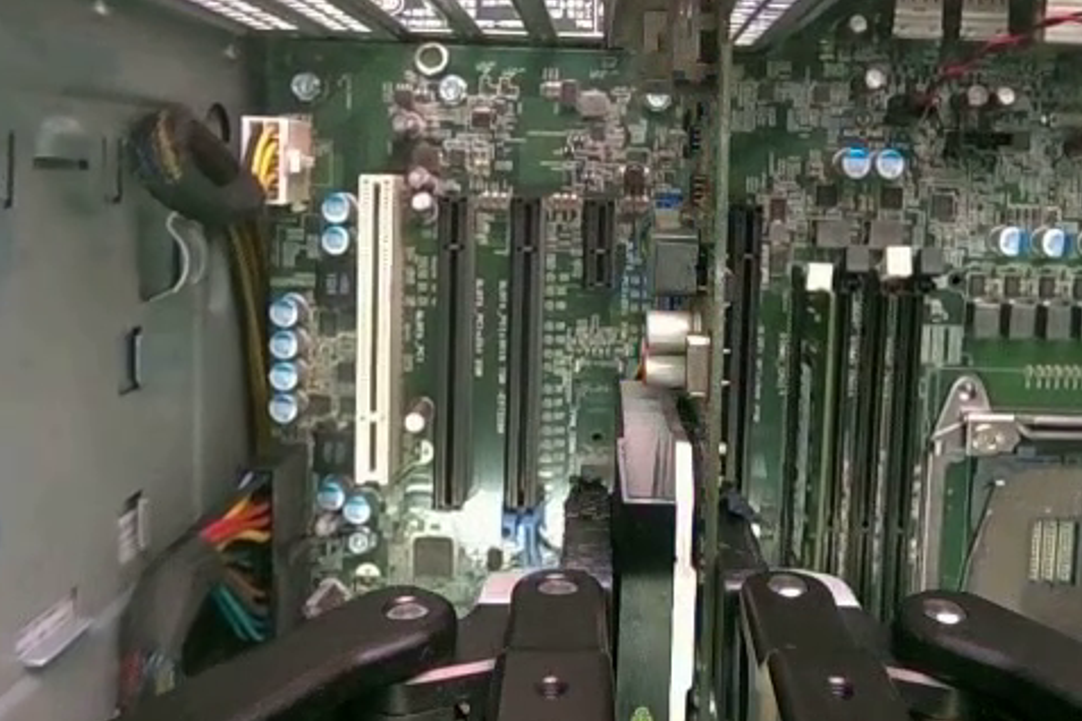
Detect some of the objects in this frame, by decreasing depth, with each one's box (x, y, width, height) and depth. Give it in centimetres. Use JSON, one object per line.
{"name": "blue plastic clip", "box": [501, 503, 43, 66], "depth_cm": 25.7}
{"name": "black cable bundle", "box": [118, 531, 107, 181], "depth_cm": 19.9}
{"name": "black cable bundle", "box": [127, 107, 145, 346], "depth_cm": 19.2}

